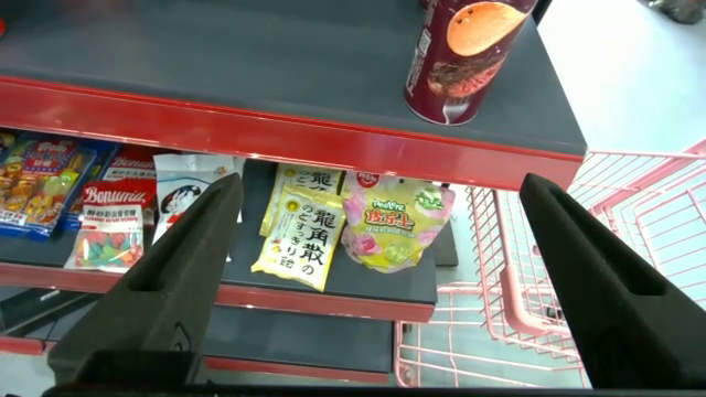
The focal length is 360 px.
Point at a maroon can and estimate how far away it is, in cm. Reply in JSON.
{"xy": [471, 27], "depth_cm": 23.3}
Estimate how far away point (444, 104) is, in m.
0.28
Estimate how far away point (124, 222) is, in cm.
63.0
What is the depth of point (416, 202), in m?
0.56
